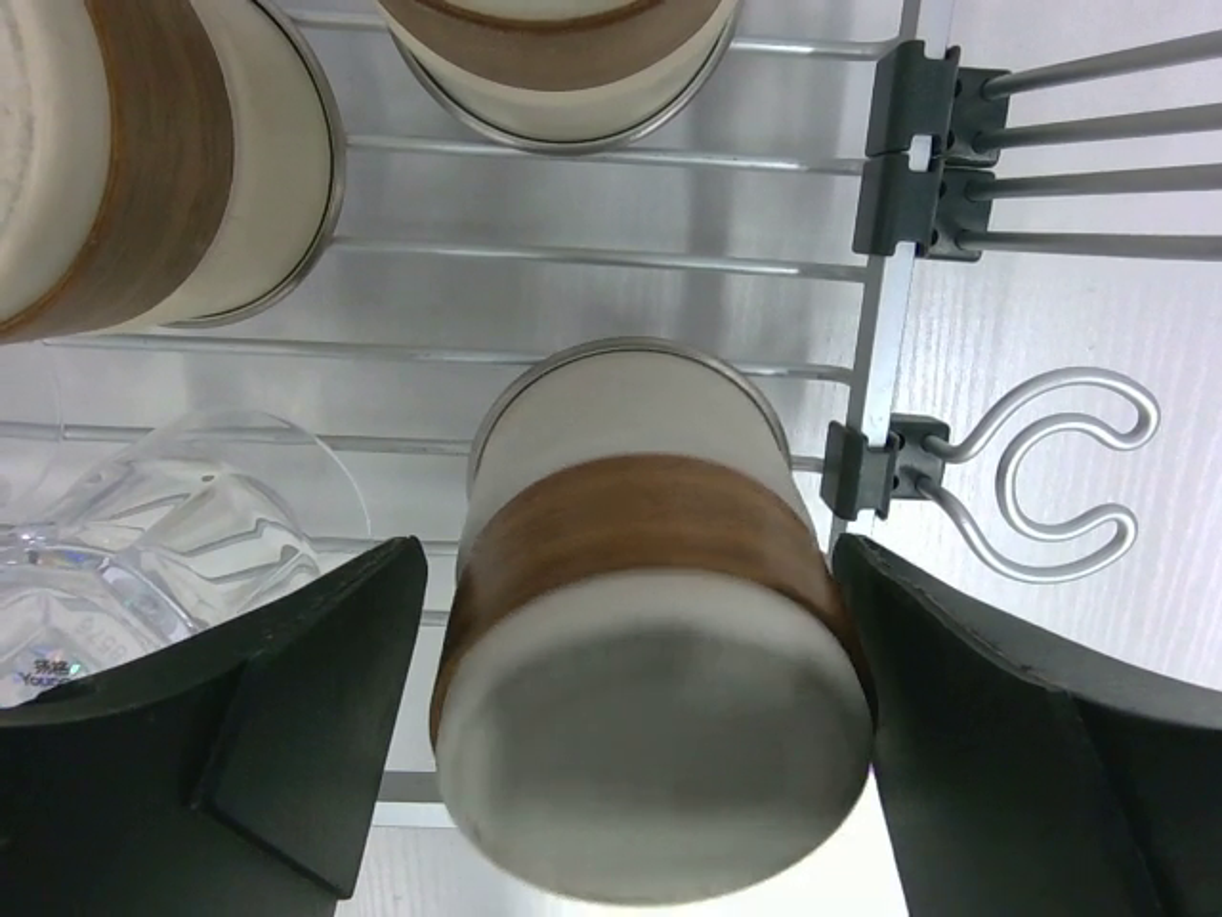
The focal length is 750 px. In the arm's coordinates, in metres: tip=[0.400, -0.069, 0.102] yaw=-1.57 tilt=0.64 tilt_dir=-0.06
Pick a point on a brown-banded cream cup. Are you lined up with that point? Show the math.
Brown-banded cream cup: at (650, 631)
Where the gripper would land if lowered straight down: (625, 555)
Gap right in the image ≈ 0.002 m
Gap up in the image ≈ 0.009 m (measured parallel to the ground, though from here the point appears below the landing spot)
Image right, in the arm's axes = (cos(yaw), sin(yaw)) = (cos(-1.57), sin(-1.57)) = (0.001, -1.000)
Image up, in the arm's axes = (-sin(yaw), cos(yaw)) = (1.000, 0.001)
Move = gap right × image right + gap up × image up = 0.002 × (0.001, -1.000) + 0.009 × (1.000, 0.001) = (0.009, -0.002) m
Target = tip + move = (0.400, -0.069) + (0.009, -0.002) = (0.409, -0.071) m
Length of the move = √(0.009² + (-0.002)²) = 0.009 m
Lined up (within 0.02 m)? 0.009 < 0.02, so yes
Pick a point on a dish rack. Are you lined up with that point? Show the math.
Dish rack: at (571, 256)
Where the gripper would land if lowered straight down: (625, 555)
Gap right in the image ≈ -0.013 m
Gap up in the image ≈ 0.060 m
Image right, in the arm's axes = (cos(yaw), sin(yaw)) = (cos(-1.57), sin(-1.57)) = (0.001, -1.000)
Image up, in the arm's axes = (-sin(yaw), cos(yaw)) = (1.000, 0.001)
Move = gap right × image right + gap up × image up = -0.013 × (0.001, -1.000) + 0.060 × (1.000, 0.001) = (0.060, 0.013) m
Target = tip + move = (0.400, -0.069) + (0.060, 0.013) = (0.460, -0.056) m
Length of the move = √(0.060² + 0.013²) = 0.061 m
Lined up (within 0.02 m)? 0.061 ≥ 0.02, so no
